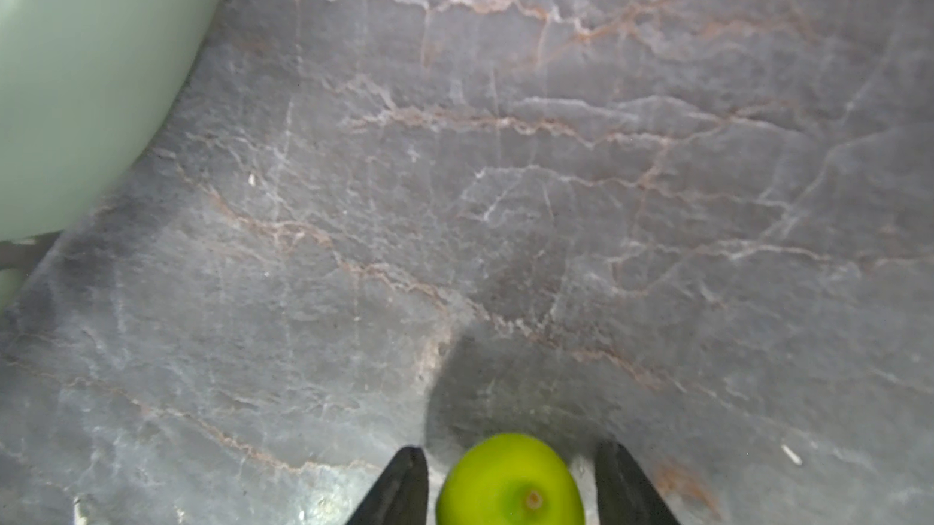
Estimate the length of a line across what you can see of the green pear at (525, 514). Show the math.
Physical span ≈ 3.1 cm
Edge pixels: (436, 514), (584, 514)
Span in the image = 584 - 436 = 148 px
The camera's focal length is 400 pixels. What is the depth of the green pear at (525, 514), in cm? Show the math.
Distance from the camera = focal length · physical span / span in the image = 400 · 3.1 / 148 = 8.4 cm
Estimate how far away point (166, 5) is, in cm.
7.2
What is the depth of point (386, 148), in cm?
8.9
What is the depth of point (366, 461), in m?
0.107
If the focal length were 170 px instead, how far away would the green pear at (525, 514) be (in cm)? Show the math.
Distance from the camera = focal length · physical span / span in the image = 170 · 3.1 / 148 = 3.6 cm
